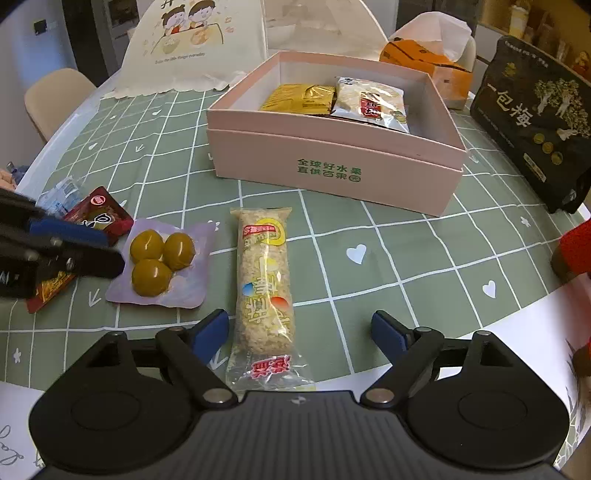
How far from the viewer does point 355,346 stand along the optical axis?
150mm

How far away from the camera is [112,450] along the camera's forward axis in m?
0.031

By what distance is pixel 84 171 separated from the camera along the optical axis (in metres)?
0.259

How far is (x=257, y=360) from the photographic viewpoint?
0.131 metres

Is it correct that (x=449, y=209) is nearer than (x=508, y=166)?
Yes

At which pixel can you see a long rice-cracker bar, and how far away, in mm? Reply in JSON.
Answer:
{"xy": [264, 273], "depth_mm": 153}

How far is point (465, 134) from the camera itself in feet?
0.986

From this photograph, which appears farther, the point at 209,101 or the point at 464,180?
the point at 209,101

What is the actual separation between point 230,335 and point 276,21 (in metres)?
0.753

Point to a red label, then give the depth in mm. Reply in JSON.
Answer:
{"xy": [373, 105], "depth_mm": 257}

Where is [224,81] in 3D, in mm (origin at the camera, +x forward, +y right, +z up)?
(373, -120, 269)

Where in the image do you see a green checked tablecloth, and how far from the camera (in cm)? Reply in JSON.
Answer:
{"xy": [369, 236], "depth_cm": 19.7}

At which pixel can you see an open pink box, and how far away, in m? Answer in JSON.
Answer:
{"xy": [332, 162], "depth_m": 0.196}

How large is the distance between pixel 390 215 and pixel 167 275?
0.558 ft

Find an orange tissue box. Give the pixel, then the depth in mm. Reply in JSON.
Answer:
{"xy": [428, 62], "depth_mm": 308}

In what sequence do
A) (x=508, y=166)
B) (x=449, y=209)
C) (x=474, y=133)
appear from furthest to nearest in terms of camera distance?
(x=474, y=133) → (x=508, y=166) → (x=449, y=209)

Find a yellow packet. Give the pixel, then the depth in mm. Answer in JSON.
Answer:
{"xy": [299, 98], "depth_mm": 262}

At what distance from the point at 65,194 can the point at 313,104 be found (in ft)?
0.934

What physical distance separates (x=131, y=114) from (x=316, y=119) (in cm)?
35.2

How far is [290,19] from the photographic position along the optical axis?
529mm

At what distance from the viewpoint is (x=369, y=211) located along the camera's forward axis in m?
0.212

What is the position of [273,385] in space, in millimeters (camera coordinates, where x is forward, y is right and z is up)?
(126, -13, -68)

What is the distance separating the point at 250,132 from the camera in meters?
0.190
